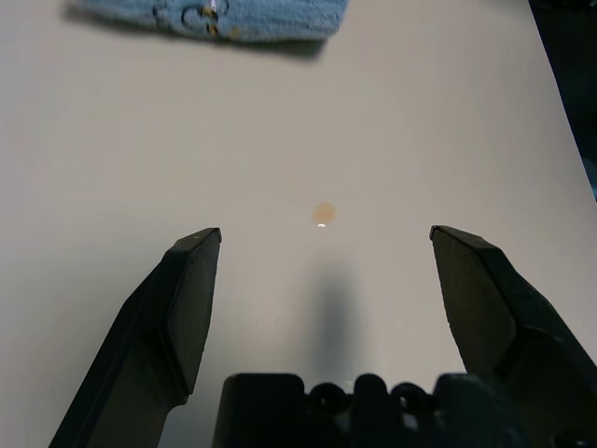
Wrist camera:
At what distance from the camera does the surface at <406, 364> appear (centimeters)? Tell me briefly.
Roughly 16.5 centimeters from the viewpoint.
Which of the surface at <78, 51> and the surface at <26, 386> is at the greater distance from the camera? Answer in a sentence.
I'd go with the surface at <78, 51>.
What depth would a depth sensor at the camera report for the surface at <478, 147> (centimeters)? Tell me briefly.
Somewhere near 24.0 centimeters.
Tell me how much more distant the surface at <22, 86> is than the surface at <272, 304>. Use centimeters. Tell me briefly.
Estimated 3.2 centimeters.
